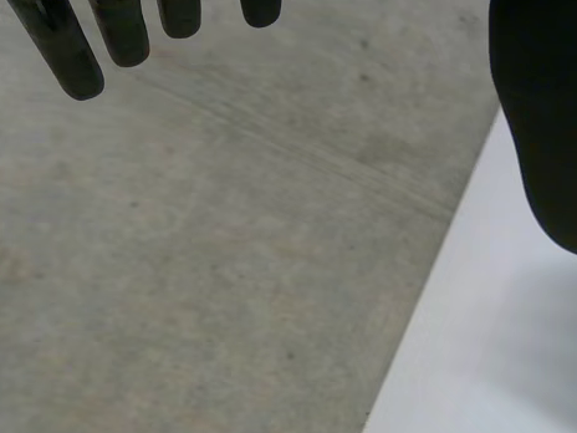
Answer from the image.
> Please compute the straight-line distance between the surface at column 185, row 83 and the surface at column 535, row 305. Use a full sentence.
The real-world distance between the surface at column 185, row 83 and the surface at column 535, row 305 is approximately 15.5 inches.
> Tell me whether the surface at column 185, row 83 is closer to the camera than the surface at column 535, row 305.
no
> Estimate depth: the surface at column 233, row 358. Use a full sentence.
The estimated depth of the surface at column 233, row 358 from the camera is 19.9 inches.
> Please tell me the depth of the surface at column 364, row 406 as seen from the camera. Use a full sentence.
From where the picture was taken, the surface at column 364, row 406 is about 20.1 inches away.
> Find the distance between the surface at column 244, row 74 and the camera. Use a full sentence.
The surface at column 244, row 74 sits 20.8 inches from the camera.
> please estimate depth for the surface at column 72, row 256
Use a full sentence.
Looking through the camera, the surface at column 72, row 256 is about 19.7 inches away.
